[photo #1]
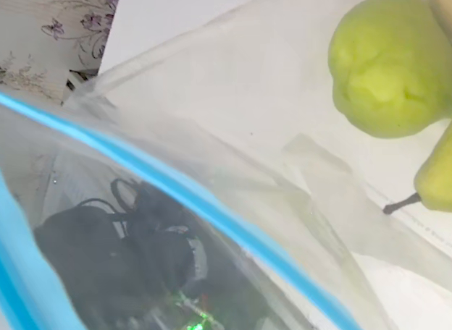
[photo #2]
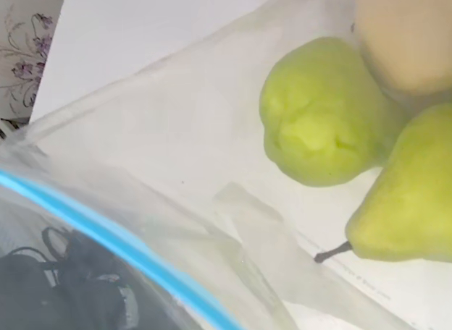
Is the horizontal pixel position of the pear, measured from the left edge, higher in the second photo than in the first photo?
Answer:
No
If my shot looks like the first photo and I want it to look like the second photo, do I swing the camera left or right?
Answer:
Right
